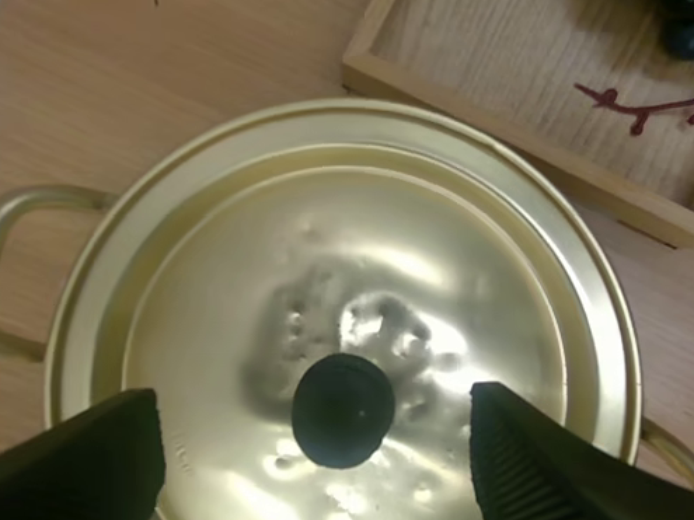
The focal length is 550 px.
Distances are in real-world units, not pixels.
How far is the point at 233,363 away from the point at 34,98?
0.530 feet

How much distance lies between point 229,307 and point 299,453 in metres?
0.047

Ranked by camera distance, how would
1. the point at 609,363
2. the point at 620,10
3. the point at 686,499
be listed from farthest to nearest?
the point at 620,10
the point at 609,363
the point at 686,499

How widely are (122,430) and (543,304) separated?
0.386 ft

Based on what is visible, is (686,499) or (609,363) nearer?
(686,499)

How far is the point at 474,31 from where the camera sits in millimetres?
226

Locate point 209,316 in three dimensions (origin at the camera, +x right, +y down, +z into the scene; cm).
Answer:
(-4.0, 1.7, 16.3)

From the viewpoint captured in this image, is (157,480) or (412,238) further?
(412,238)

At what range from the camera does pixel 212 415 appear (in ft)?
0.526

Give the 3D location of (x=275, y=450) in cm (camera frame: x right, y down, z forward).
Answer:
(-2.1, 5.5, 15.7)

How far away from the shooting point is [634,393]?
15.3cm

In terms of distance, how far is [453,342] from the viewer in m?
0.157

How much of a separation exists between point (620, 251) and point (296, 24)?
170 mm

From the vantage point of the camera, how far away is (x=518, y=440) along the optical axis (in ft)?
0.287

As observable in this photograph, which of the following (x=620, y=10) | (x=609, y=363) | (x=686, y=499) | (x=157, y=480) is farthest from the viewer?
(x=620, y=10)

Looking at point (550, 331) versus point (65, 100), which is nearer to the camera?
point (550, 331)

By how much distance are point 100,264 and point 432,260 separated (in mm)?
95

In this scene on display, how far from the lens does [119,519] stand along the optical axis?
0.098 m

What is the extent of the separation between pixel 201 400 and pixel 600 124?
18.7 centimetres

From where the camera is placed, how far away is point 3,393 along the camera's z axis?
0.771ft

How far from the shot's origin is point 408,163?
161 mm

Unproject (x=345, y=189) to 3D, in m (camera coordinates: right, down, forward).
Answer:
(0.000, -0.021, 0.164)

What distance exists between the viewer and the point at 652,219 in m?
0.209
